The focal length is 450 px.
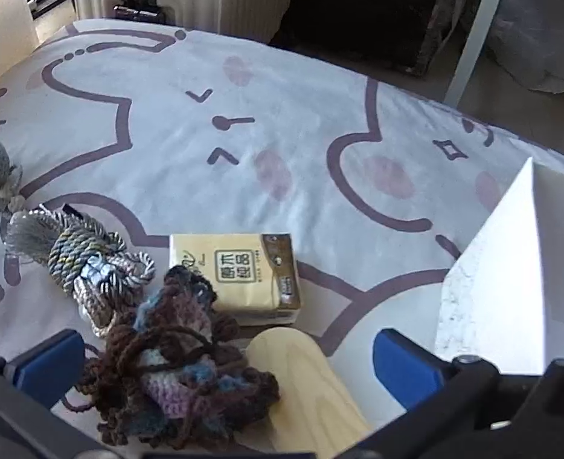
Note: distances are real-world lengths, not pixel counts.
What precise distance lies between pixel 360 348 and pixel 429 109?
0.271m

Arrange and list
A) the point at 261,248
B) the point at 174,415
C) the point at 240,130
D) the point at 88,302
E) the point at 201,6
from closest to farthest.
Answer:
the point at 174,415 < the point at 88,302 < the point at 261,248 < the point at 240,130 < the point at 201,6

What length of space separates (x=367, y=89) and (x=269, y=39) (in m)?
0.338

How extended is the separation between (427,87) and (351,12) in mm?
195

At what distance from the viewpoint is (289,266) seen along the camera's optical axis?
0.259 m

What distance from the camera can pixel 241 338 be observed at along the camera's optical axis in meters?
0.246

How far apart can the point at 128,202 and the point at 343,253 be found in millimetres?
153

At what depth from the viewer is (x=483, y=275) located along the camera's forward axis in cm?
22.6

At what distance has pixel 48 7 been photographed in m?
0.583

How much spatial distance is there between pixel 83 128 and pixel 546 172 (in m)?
0.345

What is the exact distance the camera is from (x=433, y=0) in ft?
2.218

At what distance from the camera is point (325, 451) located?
0.198 m

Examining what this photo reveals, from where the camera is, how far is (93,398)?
18.4 centimetres

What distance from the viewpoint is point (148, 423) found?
7.15 inches

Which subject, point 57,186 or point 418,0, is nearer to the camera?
point 57,186

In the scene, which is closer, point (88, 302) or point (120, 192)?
point (88, 302)

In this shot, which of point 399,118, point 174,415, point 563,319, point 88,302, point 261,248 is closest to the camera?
point 174,415

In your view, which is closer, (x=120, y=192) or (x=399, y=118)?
(x=120, y=192)

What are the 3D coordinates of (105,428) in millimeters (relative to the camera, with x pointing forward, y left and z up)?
(184, 80, -94)

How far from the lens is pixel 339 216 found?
0.323 meters

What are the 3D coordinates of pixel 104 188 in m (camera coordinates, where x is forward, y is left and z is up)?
(0.309, 0.128, 0.029)

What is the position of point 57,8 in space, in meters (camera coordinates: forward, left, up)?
(0.612, 0.361, 0.366)

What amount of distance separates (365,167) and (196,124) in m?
0.144
